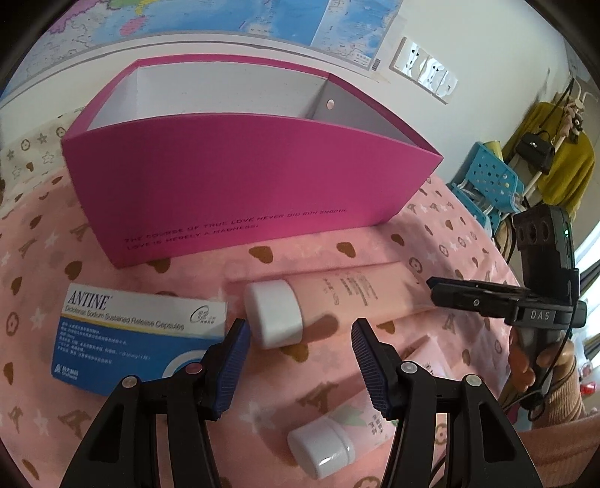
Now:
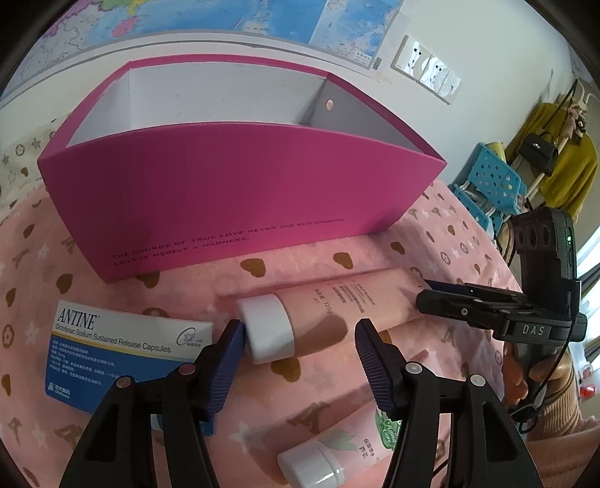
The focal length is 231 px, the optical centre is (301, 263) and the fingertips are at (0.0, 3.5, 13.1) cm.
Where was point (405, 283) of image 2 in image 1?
[407, 278]
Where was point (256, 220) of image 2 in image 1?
[264, 208]
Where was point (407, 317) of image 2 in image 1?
[412, 310]
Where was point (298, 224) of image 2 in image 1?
[304, 213]
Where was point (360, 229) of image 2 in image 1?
[362, 221]
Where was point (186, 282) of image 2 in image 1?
[196, 268]
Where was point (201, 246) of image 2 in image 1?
[212, 232]
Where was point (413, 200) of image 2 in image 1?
[411, 194]
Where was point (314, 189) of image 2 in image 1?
[319, 178]
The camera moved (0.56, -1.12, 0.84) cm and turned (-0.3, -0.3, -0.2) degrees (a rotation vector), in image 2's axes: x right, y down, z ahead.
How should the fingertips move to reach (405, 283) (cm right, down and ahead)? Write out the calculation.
In image 1: (407, 278)
Lens distortion: small
With the camera's turn undone = (407, 278) rotated by (0.3, 0.3, 0.2) degrees = (408, 277)
Shift in y = 277 - 283 = -6 px, too small to triangulate
Estimated depth ≈ 16.7 cm
Right of the camera ≈ 8.2 cm
Down from the camera ≈ 1.5 cm
From the fingertips = (right, down, depth) - fingertips = (8.2, 1.5, 16.7) - (0.0, 3.5, 13.1) = (8.2, -2.0, 3.6) cm
Between the fingers? no
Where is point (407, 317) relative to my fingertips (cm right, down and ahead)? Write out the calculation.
In image 1: (412, 310)
Lens distortion: too large to triangulate
Estimated depth ≈ 15.7 cm
Right of the camera ≈ 8.0 cm
Down from the camera ≈ 4.0 cm
From the fingertips = (right, down, depth) - fingertips = (8.0, 4.0, 15.7) - (0.0, 3.5, 13.1) = (8.0, 0.5, 2.6) cm
Between the fingers? no
